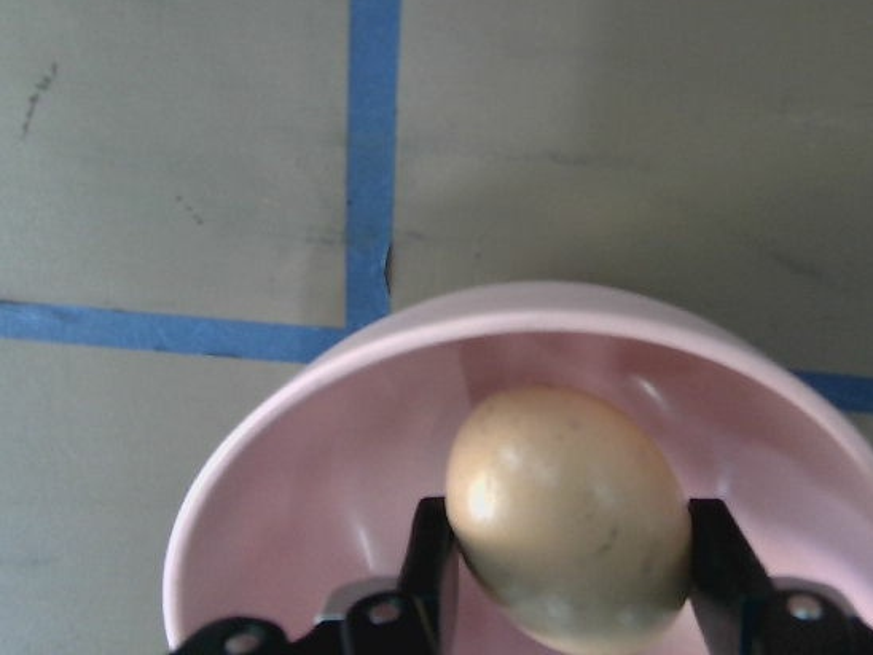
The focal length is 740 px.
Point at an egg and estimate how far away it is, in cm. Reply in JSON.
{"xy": [567, 512], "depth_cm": 12.8}
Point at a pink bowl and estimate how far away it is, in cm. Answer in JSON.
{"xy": [298, 507], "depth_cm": 15.3}
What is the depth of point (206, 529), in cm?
12.7
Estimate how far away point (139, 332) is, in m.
0.171
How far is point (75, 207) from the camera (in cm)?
16.0
